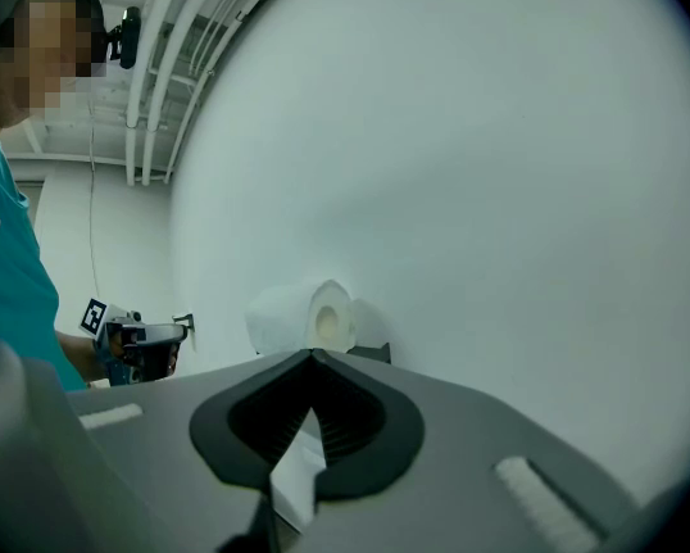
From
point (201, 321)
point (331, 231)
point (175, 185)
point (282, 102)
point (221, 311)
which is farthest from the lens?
point (175, 185)

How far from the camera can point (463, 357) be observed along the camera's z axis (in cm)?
19.6

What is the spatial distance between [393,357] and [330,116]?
1.267 feet

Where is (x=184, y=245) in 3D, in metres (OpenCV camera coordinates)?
(-0.998, -0.173, 0.959)

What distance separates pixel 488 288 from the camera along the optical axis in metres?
0.18

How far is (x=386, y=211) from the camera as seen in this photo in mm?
234

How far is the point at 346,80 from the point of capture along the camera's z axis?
237 mm

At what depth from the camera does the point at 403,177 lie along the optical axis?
0.709ft

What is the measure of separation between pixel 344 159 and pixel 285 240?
18.2 centimetres

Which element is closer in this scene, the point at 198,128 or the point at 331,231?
the point at 331,231

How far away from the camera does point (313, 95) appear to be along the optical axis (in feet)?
0.92

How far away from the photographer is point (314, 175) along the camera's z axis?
11.66 inches

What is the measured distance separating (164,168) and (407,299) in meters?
2.54

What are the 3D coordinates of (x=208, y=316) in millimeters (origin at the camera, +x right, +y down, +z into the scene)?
(-559, 178, 688)

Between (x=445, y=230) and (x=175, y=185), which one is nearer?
(x=445, y=230)

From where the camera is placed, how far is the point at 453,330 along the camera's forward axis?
0.20m

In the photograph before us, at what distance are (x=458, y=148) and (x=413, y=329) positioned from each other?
0.699 feet

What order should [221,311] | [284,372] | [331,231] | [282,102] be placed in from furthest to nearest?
1. [221,311]
2. [282,102]
3. [331,231]
4. [284,372]

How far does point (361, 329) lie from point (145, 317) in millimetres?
2188

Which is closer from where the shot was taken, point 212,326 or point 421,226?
point 421,226

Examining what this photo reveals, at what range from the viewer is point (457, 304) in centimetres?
19.8

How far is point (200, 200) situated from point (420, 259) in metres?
0.96

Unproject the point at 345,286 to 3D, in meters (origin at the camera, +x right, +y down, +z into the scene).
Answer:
(0.001, 0.015, 0.279)
